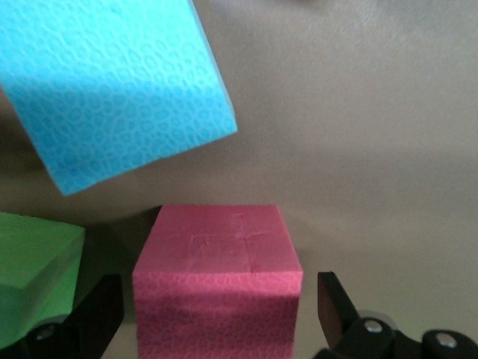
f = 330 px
For the tool tip to get to the light blue block seen at (92, 43), move it 0.031 m left, 0.098 m up and 0.062 m back.
